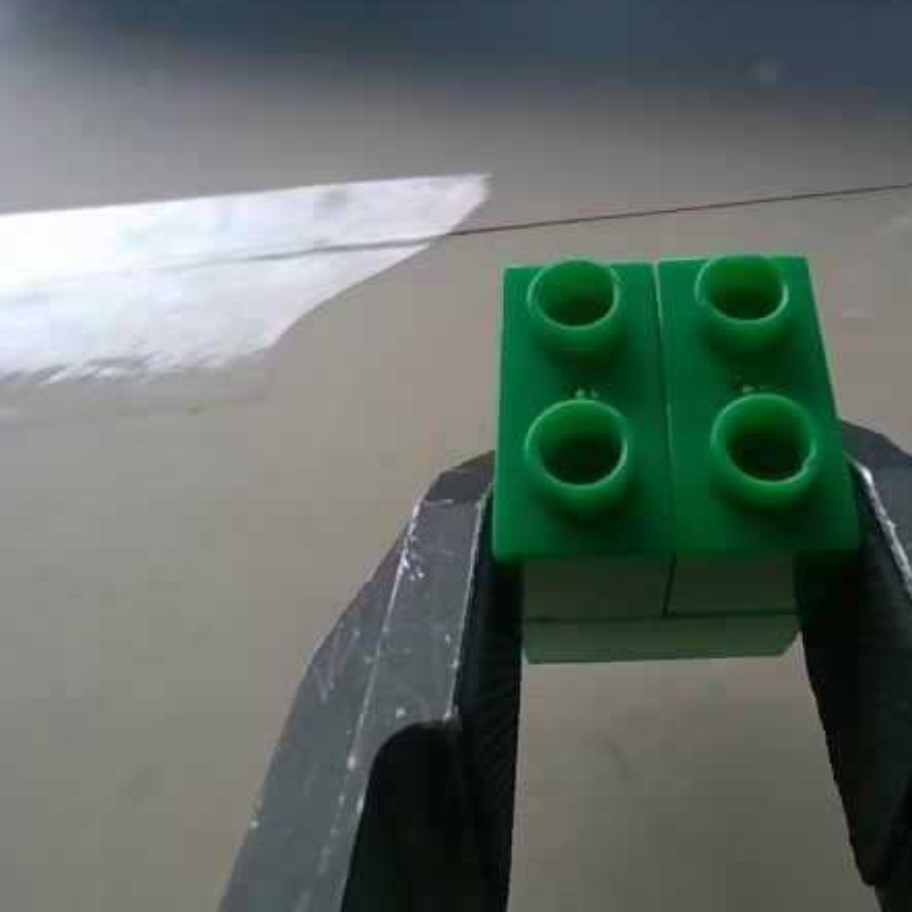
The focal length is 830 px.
At what distance from the camera does the green cube at column 584, row 504 appear?
69 mm

What's the grasp width for the green cube at column 584, row 504?
15 mm

